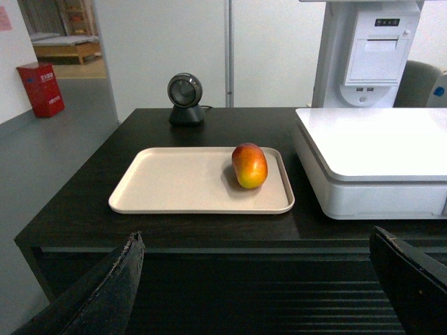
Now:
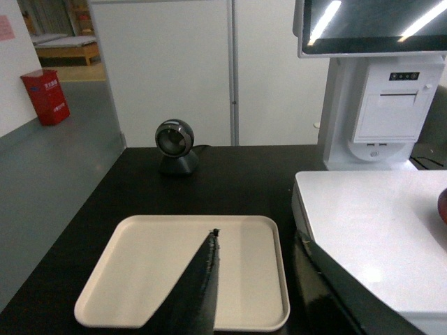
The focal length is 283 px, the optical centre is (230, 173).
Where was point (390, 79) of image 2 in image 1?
[376, 25]
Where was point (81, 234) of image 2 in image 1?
[103, 162]
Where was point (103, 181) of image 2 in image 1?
[117, 129]
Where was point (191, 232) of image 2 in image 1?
[203, 159]
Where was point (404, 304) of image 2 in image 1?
[390, 173]
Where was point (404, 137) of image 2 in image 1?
[388, 81]
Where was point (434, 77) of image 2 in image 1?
[412, 23]
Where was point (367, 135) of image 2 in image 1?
[356, 78]
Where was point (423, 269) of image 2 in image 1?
[405, 156]
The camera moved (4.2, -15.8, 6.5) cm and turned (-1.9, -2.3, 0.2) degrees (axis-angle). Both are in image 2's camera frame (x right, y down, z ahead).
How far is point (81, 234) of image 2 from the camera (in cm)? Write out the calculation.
Same point in image 1: (103, 162)
Lens distortion: small
Corrected for the turn = (103, 162) rotated by (1.9, 2.3, -0.2) degrees = (116, 153)
Shift in y = 153 − 234 = -81 px
Pixels from centre = 153 − 173 = -20 px
Depth = (focal length × move down − pixels from centre × move ahead) ÷ shift = (283 × (-15.8) − (-20) × 6.5) ÷ (-81) = (-4471.4 − (-130)) ÷ (-81) = -4341.4 ÷ (-81) = 53.6 cm
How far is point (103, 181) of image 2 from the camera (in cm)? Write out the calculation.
Same point in image 1: (117, 129)
Lens distortion: small
Corrected for the turn = (117, 129) rotated by (1.9, 2.3, -0.2) degrees = (129, 120)
Shift in y = 120 − 181 = -61 px
Pixels from centre = 120 − 173 = -53 px
Depth = (focal length × move down − pixels from centre × move ahead) ÷ shift = (283 × (-15.8) − (-53) × 6.5) ÷ (-61) = (-4471.4 − (-344.5)) ÷ (-61) = -4126.9 ÷ (-61) = 67.7 cm
